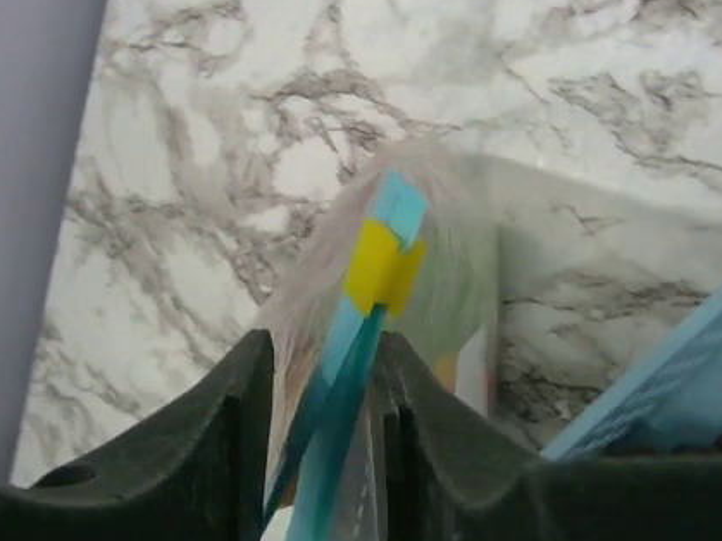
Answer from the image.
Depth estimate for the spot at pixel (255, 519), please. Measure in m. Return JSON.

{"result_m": 0.114}

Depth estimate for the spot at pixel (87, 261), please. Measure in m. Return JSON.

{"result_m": 0.569}

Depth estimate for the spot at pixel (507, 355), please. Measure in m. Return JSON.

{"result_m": 0.334}

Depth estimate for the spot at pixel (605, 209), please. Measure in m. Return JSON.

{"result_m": 0.304}

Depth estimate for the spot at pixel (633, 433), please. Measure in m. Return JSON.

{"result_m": 0.288}

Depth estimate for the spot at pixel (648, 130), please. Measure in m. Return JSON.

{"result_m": 0.292}

